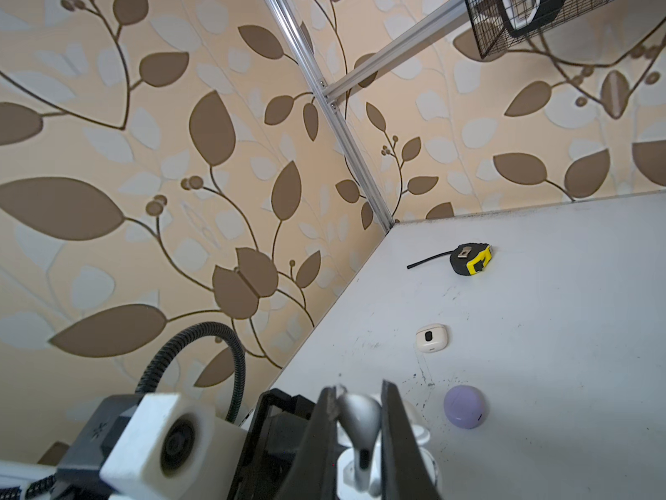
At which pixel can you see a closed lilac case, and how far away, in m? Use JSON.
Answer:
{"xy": [465, 407], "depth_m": 0.355}

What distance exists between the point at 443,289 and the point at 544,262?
0.18 metres

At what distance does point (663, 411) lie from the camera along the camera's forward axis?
25.7 centimetres

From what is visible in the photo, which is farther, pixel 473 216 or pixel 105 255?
pixel 473 216

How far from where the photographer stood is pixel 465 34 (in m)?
0.52

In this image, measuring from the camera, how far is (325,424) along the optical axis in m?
0.08

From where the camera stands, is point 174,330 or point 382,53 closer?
point 174,330

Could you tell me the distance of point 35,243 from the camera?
462mm

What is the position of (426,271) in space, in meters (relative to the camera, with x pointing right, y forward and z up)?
(0.221, 0.634, -0.046)

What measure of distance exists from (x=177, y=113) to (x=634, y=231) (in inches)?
33.45

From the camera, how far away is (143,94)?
547 mm

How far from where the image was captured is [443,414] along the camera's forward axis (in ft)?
1.25

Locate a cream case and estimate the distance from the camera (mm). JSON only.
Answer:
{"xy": [432, 338], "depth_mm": 460}

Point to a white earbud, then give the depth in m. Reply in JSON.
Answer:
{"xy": [359, 426], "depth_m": 0.095}

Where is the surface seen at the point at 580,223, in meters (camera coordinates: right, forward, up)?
(0.469, 0.492, 0.046)

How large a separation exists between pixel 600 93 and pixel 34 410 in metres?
1.02

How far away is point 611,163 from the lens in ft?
1.59

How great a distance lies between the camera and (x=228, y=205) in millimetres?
645

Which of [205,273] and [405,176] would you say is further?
[405,176]

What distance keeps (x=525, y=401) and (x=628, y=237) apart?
319 mm
